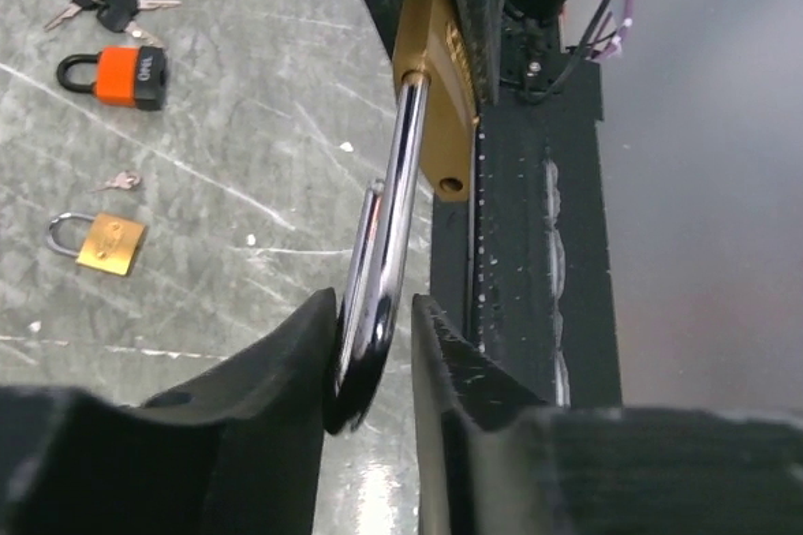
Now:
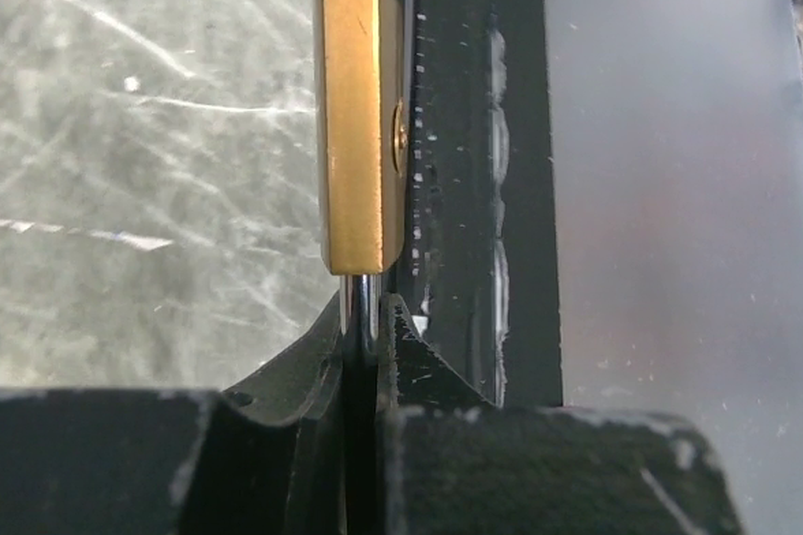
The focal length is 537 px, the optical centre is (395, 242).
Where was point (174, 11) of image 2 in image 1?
[282, 180]
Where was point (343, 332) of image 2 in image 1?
on the gripper
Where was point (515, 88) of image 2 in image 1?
[569, 209]
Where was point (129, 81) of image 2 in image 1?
[249, 237]
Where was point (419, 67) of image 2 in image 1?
[481, 201]
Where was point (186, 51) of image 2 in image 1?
[291, 209]
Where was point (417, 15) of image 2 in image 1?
[478, 157]
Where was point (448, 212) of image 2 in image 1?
[510, 327]
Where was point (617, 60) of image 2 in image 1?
[674, 172]
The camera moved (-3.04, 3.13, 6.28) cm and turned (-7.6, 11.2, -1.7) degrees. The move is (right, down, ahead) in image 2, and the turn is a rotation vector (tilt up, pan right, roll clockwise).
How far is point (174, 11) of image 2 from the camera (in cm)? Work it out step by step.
In image 1: (282, 180)
Lens distortion: small
Corrected for the turn = (282, 180) rotated by (7.6, -11.2, 1.7) degrees = (165, 94)
Parallax in y = 94 - 11 = 83 px
Pixels from centre = 94 - 242 = -148 px
Depth = (focal length × move down - pixels from centre × move ahead) / parallax = (537 × 3.13 - (-148) × 6.28) / 83 = (1680.81 - (-929.44)) / 83 = 2610.25 / 83 = 31.4 cm
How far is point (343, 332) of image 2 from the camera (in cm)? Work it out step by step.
In image 1: it moves with the camera, so can't triangulate
Depth by eye ≈ 10.4 cm
